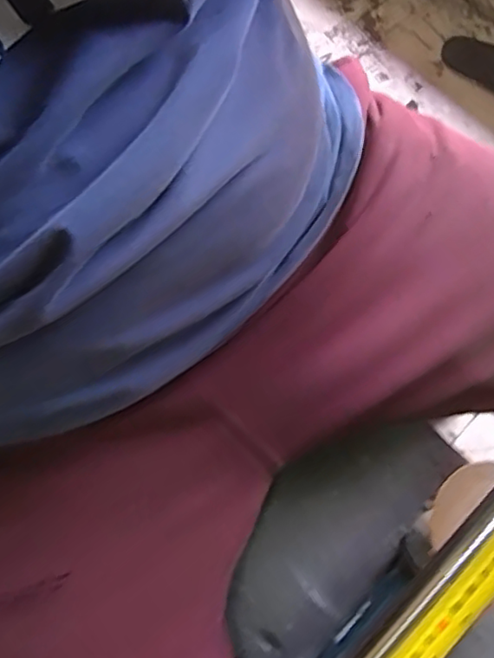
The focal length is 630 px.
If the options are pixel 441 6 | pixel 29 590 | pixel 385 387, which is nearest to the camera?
pixel 29 590

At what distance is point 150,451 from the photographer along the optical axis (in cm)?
41.7

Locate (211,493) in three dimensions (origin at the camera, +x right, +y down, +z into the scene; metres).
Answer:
(-0.022, 0.105, 0.436)

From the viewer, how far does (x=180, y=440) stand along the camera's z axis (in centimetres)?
42.5

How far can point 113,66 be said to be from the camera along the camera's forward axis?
0.840 feet

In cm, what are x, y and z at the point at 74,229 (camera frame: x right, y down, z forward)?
(-6.9, -4.0, 25.9)

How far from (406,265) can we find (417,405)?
5.23 inches

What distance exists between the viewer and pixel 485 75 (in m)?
1.099

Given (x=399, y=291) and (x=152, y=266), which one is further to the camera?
(x=399, y=291)

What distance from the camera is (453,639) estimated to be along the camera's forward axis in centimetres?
30.7

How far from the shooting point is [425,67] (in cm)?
114.2

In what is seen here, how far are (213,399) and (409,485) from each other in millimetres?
229

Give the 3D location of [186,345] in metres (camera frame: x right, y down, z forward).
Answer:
(-0.032, 0.008, 0.355)

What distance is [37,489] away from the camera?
0.395m

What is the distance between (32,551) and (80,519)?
0.093ft

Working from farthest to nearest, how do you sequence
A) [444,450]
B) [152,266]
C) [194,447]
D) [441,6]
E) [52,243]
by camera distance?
1. [441,6]
2. [444,450]
3. [194,447]
4. [152,266]
5. [52,243]

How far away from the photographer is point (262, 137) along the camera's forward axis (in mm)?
315

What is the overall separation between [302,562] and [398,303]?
24.2cm

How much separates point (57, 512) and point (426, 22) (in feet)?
3.805

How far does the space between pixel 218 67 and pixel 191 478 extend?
263mm

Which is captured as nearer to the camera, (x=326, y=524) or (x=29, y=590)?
(x=29, y=590)

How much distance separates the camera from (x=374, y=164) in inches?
18.29
